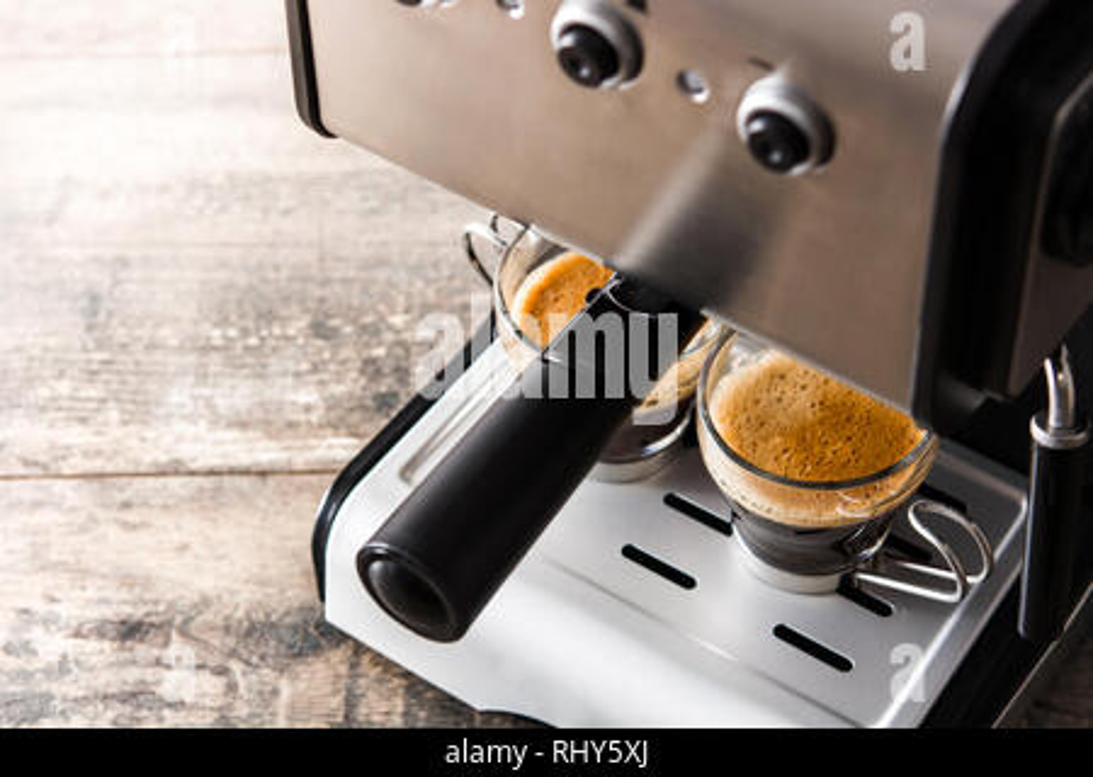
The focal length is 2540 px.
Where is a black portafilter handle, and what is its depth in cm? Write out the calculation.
Pixel: (518, 467)
Edges: (392, 613), (659, 297)
Size in pixels = √((659 − 392)² + (613 − 297)²) = 414 px
True size ≈ 9.9 cm
Distance from the camera = focal length × true size / size in pixels = 2540 × 9.9 / 414 = 60.7 cm
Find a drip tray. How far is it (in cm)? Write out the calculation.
Pixel: (671, 603)
Edges: (326, 569), (977, 632)
Size in pixels = √((977 − 326)² + (632 − 569)²) = 654 px
True size ≈ 19.3 cm
Distance from the camera = focal length × true size / size in pixels = 2540 × 19.3 / 654 = 75.0 cm
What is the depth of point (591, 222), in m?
0.601
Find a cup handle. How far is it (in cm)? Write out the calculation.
Pixel: (946, 552)
Edges: (856, 581), (984, 537)
Size in pixels = √((984 − 856)² + (581 − 537)²) = 135 px
True size ≈ 3.9 cm
Distance from the camera = focal length × true size / size in pixels = 2540 × 3.9 / 135 = 73.4 cm
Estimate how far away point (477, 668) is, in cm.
77.6
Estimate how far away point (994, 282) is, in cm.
54.5
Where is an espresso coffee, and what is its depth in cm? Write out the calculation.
Pixel: (807, 445)
Edges: (710, 406), (912, 486)
Size in pixels = √((912 − 710)² + (486 − 406)²) = 217 px
True size ≈ 6.2 cm
Distance from the camera = focal length × true size / size in pixels = 2540 × 6.2 / 217 = 72.6 cm
